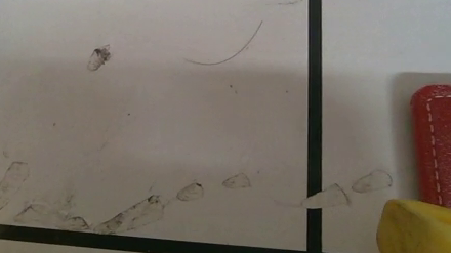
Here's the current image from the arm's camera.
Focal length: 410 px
Work out how far left or right the red card holder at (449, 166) is from the claw. Report lengths in inches. Roughly is fine. Just the number. Positive means right. 3
If the gripper moves 1 inch in the direction it points, is it still short of the red card holder, or not? No
